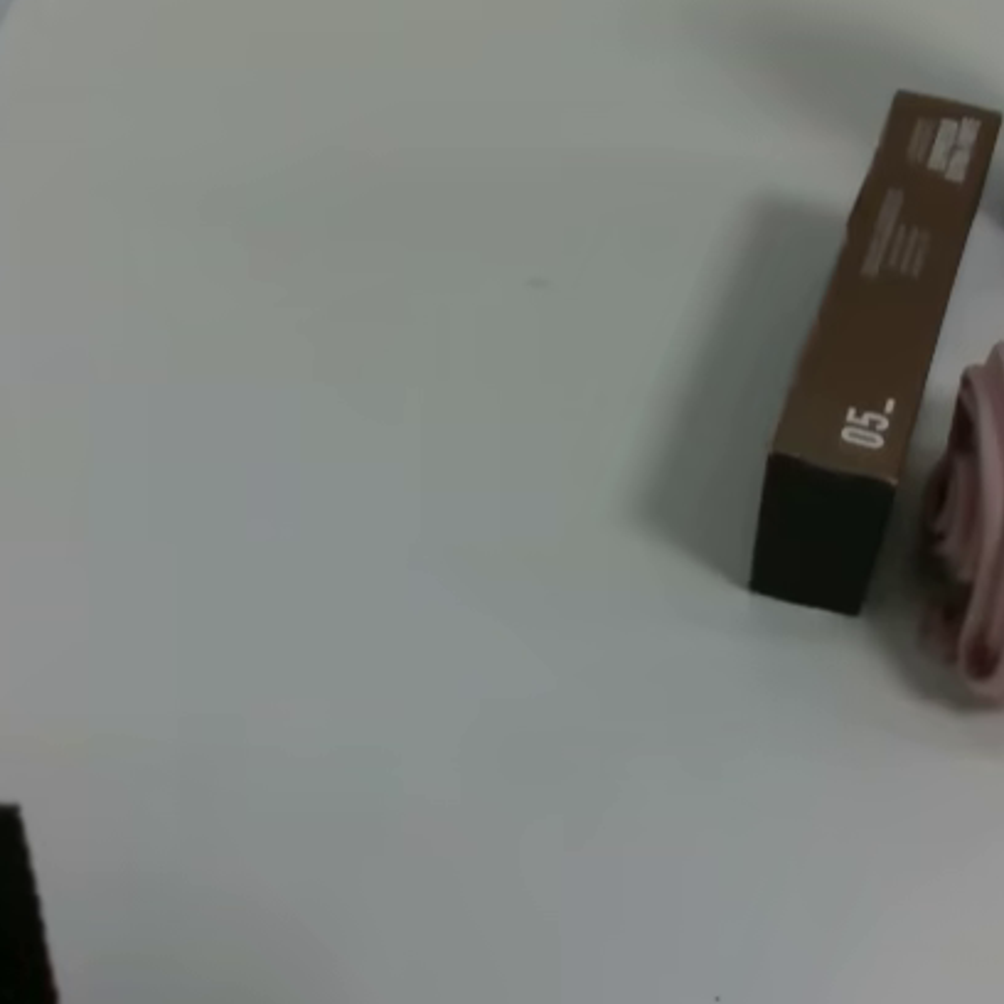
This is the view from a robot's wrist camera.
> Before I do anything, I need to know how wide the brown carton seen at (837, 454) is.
31 millimeters
